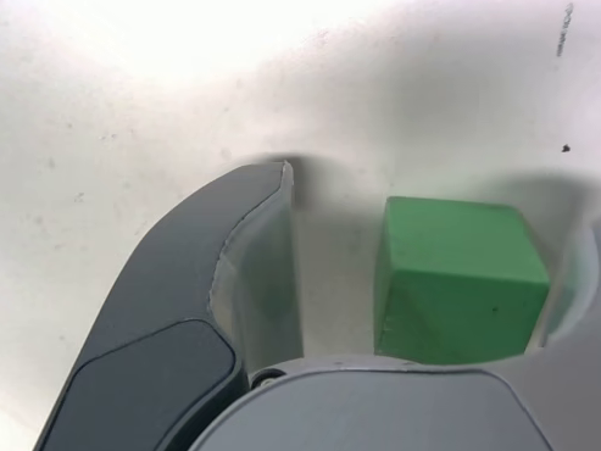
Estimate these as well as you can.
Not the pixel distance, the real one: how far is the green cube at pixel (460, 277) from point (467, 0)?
Roughly 7.2 cm.

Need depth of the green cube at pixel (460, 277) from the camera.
Roughly 11.9 cm.

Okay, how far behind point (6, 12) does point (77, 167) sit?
Roughly 2.7 cm.

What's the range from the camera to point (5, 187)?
Roughly 17.4 cm.

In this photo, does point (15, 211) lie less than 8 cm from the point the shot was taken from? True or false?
False.

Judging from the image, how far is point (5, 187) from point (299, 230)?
Roughly 11.2 cm.

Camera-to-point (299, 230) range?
Roughly 16.8 cm.

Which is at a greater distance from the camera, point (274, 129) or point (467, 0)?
Point (274, 129).

